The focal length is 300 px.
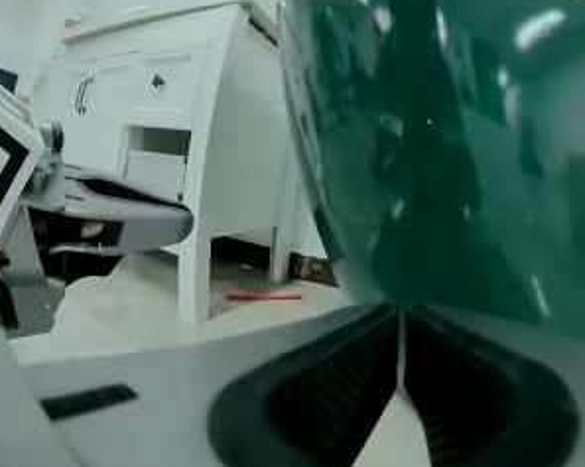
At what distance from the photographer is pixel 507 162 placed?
0.201 metres

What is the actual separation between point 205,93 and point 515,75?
64.9cm

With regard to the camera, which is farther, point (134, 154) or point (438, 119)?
point (134, 154)

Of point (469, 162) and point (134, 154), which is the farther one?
point (134, 154)

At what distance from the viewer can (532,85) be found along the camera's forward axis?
175 millimetres

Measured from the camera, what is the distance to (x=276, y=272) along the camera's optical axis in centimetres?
111.3

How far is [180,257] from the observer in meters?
0.745

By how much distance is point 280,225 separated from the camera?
1.091 meters

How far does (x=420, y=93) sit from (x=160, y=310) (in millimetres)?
792

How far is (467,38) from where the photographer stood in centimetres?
18.7

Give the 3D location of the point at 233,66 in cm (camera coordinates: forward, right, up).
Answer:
(66.4, -16.2, 38.3)

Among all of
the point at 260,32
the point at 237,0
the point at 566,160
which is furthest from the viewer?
the point at 260,32

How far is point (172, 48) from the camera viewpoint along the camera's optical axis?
70.1cm

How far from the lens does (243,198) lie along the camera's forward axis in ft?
2.863

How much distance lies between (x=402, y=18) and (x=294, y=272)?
99.1 centimetres

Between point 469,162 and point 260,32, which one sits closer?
point 469,162

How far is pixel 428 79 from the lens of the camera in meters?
0.211

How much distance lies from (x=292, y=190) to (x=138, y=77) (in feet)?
1.956

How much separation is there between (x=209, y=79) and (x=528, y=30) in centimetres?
65.7

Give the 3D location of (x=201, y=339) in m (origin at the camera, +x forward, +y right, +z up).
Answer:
(0.683, -0.200, -0.229)

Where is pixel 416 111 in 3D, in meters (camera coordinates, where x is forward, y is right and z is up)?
(0.223, 0.102, 0.102)

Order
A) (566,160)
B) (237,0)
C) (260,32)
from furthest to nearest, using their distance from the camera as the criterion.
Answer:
(260,32) > (237,0) > (566,160)

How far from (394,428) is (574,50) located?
546 mm
